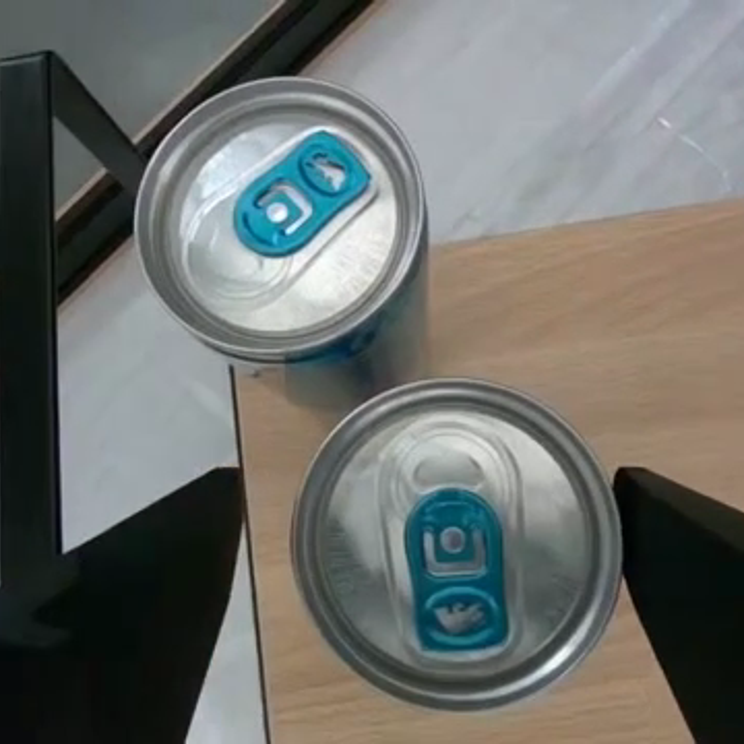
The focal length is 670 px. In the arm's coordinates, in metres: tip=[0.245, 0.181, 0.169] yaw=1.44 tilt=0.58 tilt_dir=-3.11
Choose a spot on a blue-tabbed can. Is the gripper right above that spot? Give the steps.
Blue-tabbed can: pixel (451, 542)
Going straight down, the gripper lands at: (421, 494)
Gap right in the image ≈ 0.005 m
Gap up in the image ≈ -0.007 m
Image right, in the arm's axes = (cos(yaw), sin(yaw)) = (cos(1.44), sin(1.44)) = (0.130, 0.991)
Image up, in the arm's axes = (-sin(yaw), cos(yaw)) = (-0.991, 0.130)
Move = gap right × image right + gap up × image up = 0.005 × (0.130, 0.991) + (-0.007) × (-0.991, 0.130) = (0.008, 0.004) m
Goal = tip + move = (0.245, 0.181) + (0.008, 0.004) = (0.253, 0.185) m
Distance to move = √(0.008² + 0.004²) = 0.009 m
Lined up (within 0.02 m)? 0.009 < 0.02, so yes
